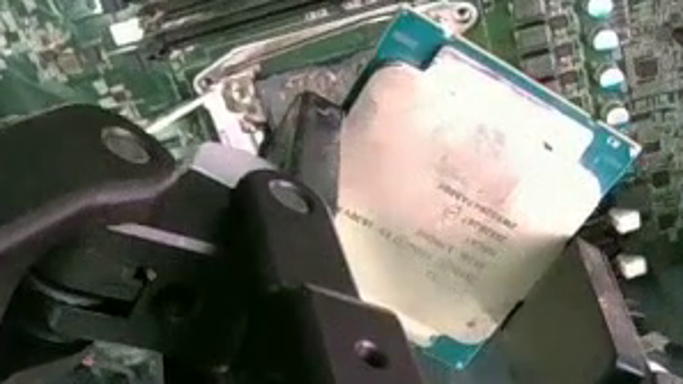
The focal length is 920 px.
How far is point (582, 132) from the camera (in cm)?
14.9
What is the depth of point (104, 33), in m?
0.32
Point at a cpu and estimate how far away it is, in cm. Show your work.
Location: (474, 205)
Edges: (333, 116), (553, 261)
Apparent size = sqrt((553 - 333)**2 + (261 - 116)**2) = 263 px
True size ~ 4.6 cm
Depth = focal length * true size / apparent size = 920 * 4.6 / 263 = 16.1 cm
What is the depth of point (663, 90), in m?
0.33
